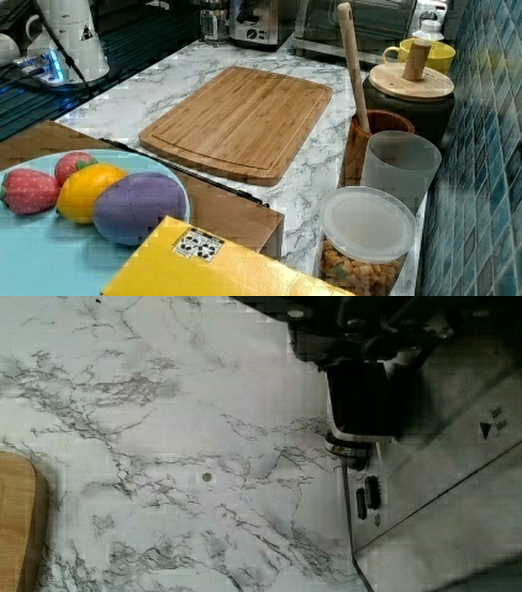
- How far is pixel 422,529 from me, looking through this camera in meters?
= 0.147
- Say how far pixel 472,456 is from pixel 224,407. (Unit: meters)
= 0.183
- Say which is nearer to the lens: the black lever at 360,406 or pixel 472,456.
= pixel 472,456
- Give an estimate of the distance between pixel 128,465 and the black lever at 360,406. (Unit: meters)
= 0.151
- Depth ordering question: pixel 224,407 in front of pixel 4,461 relative to the camera? (Y/N)
= N.
- Can you tell if pixel 504,509 is closer to the camera than pixel 128,465? (Y/N)
= Y.
